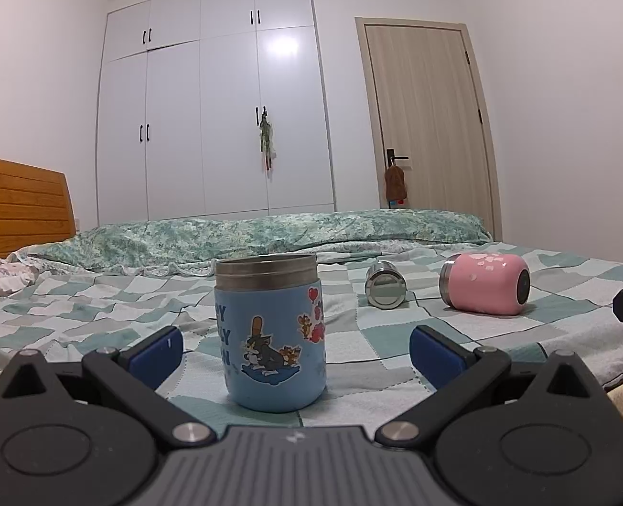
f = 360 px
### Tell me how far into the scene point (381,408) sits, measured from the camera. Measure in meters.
Roughly 0.232m from the viewpoint.

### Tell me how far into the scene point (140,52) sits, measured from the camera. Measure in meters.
Roughly 2.194m from the viewpoint.

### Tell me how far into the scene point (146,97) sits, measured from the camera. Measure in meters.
Roughly 2.228m from the viewpoint.

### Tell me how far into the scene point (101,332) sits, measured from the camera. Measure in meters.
Roughly 0.474m from the viewpoint.

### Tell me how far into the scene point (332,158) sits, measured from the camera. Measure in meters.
Roughly 2.297m from the viewpoint.

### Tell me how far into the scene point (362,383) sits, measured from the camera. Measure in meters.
Roughly 0.277m from the viewpoint.

